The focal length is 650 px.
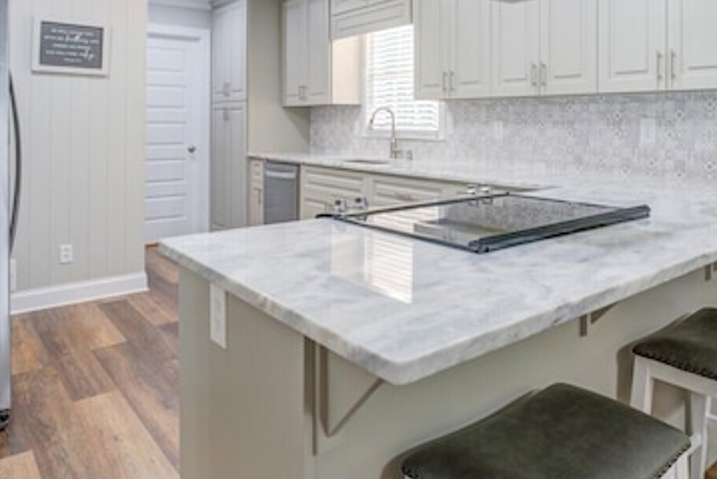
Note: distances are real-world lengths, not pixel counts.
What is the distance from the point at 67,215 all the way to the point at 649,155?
3803mm

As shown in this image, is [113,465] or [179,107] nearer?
[113,465]

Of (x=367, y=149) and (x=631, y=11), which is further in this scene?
(x=367, y=149)

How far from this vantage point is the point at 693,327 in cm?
171

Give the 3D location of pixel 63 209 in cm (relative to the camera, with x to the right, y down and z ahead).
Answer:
(-197, -19, 476)

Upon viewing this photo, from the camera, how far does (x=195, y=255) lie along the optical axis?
4.54ft

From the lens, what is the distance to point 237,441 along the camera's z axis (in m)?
1.28

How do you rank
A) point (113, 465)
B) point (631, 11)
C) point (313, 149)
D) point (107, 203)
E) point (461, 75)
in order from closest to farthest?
1. point (113, 465)
2. point (631, 11)
3. point (461, 75)
4. point (107, 203)
5. point (313, 149)

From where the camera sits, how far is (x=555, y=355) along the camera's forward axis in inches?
57.6

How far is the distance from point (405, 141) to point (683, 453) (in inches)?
158

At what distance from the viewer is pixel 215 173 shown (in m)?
6.59

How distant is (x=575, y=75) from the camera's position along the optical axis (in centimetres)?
321

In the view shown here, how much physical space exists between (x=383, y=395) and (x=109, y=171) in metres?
4.21

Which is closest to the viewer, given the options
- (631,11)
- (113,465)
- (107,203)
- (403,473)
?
(403,473)

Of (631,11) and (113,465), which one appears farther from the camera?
(631,11)

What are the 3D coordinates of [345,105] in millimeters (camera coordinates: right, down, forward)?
(-82, -1112, 5604)

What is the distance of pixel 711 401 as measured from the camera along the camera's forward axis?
86.5 inches

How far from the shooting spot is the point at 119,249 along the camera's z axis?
498 centimetres

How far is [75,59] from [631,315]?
4.20m

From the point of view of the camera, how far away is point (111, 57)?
4831 mm

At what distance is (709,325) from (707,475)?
2.55 feet

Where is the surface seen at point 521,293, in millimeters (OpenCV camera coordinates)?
(272, 90, 1052)

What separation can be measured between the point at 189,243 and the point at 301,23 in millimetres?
4586
